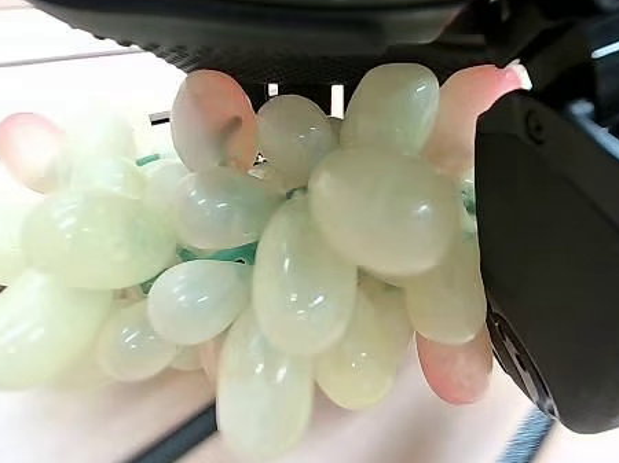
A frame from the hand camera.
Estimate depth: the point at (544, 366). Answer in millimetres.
The camera is 72 mm from the point at (544, 366).
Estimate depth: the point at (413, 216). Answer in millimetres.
The camera is 72 mm from the point at (413, 216).
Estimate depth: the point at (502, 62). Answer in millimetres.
The camera is 61 mm from the point at (502, 62).
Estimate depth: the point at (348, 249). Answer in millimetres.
The camera is 76 mm from the point at (348, 249).
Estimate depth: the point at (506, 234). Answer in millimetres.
The camera is 70 mm from the point at (506, 234).
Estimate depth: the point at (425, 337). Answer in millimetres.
The camera is 92 mm from the point at (425, 337).
